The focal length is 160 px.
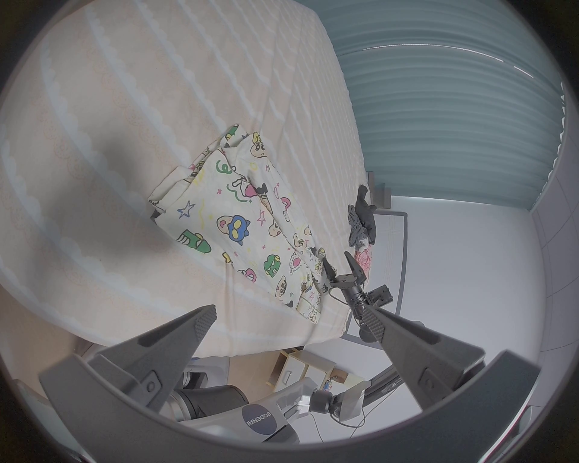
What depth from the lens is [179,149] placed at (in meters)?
0.149

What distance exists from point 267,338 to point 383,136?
1784 mm

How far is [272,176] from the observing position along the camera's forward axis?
0.261 m

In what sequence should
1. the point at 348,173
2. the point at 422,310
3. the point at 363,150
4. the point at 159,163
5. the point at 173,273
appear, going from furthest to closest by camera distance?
the point at 363,150
the point at 422,310
the point at 348,173
the point at 173,273
the point at 159,163

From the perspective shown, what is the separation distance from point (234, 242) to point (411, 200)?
2221 mm

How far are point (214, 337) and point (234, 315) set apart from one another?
5.0 cm

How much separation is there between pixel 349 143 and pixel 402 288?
1.317 metres

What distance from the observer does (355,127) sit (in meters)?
1.000

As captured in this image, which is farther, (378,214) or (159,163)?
(378,214)

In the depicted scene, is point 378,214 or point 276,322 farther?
point 378,214

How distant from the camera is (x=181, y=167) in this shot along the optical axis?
0.154m

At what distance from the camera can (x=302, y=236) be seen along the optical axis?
39.4 centimetres

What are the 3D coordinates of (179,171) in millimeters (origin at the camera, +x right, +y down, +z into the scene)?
(-129, -72, 154)

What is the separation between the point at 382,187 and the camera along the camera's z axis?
1.840 m

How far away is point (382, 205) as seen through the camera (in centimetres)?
175.4

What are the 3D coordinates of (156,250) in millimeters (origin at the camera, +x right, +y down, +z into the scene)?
(-147, 21, 140)

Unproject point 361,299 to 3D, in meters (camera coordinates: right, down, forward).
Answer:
(0.209, 0.196, 0.409)

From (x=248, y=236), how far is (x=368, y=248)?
1097 mm

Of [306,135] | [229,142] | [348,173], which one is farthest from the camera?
[348,173]

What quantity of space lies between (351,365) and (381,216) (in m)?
1.619

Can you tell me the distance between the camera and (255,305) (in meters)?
0.281

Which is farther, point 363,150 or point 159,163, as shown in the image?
point 363,150

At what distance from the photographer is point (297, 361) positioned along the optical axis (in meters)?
1.052
